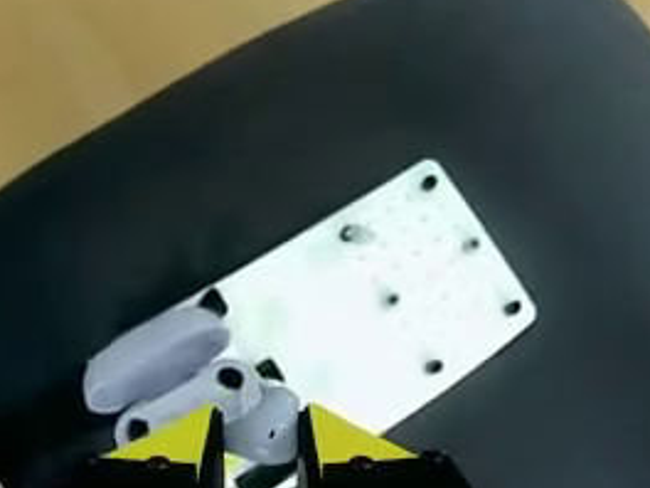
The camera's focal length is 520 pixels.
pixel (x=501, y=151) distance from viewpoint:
17.4in
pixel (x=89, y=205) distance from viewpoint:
15.6in
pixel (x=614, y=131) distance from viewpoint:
18.2in
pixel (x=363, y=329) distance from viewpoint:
15.1in
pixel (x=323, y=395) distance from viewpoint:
14.5in
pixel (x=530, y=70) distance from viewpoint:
18.6in
